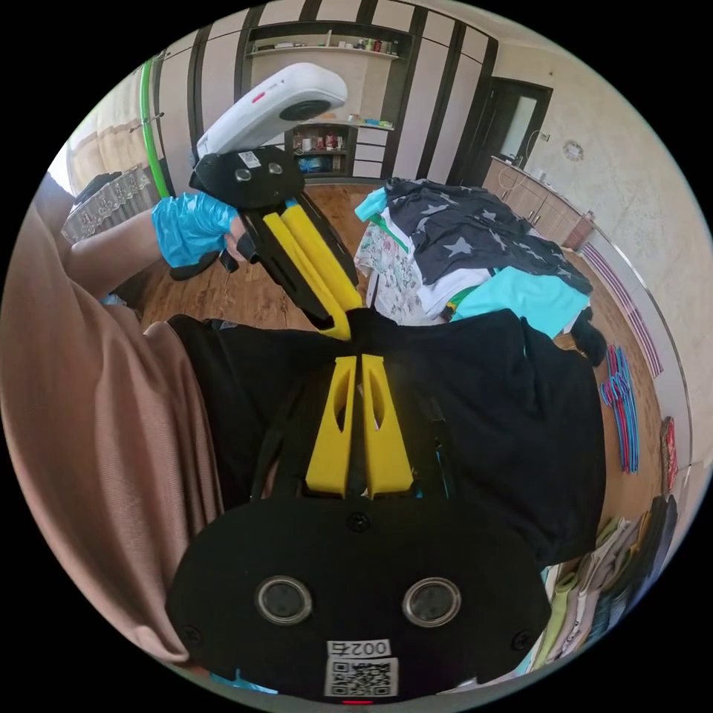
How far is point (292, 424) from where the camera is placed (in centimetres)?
7.6

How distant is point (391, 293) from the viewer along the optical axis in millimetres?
854

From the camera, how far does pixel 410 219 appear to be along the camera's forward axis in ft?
1.875

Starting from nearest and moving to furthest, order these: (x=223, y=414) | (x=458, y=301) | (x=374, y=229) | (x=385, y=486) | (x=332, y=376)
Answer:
(x=385, y=486) < (x=332, y=376) < (x=223, y=414) < (x=458, y=301) < (x=374, y=229)

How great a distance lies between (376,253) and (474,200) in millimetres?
498

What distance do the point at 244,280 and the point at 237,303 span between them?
8.82 inches

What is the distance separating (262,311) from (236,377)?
112.1 centimetres

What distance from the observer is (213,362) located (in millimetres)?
195

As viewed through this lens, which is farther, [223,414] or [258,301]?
[258,301]

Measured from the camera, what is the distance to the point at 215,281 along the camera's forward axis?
1236 millimetres

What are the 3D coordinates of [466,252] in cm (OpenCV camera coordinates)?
(27.5, -28.1, 45.8)

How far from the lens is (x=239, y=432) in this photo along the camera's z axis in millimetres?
173

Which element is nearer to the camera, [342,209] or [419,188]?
[419,188]

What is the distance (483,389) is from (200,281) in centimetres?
179.2

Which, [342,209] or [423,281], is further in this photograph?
[342,209]

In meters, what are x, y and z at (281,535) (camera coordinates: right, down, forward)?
(-0.020, 0.045, 0.040)

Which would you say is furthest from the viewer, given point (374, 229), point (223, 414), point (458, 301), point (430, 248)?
point (374, 229)

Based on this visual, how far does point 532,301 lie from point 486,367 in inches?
11.16

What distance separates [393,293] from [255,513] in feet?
2.849

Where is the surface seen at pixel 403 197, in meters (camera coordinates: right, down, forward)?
(0.154, -0.580, 0.599)

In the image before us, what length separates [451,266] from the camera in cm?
45.6

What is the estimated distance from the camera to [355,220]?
1773mm

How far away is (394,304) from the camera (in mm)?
859
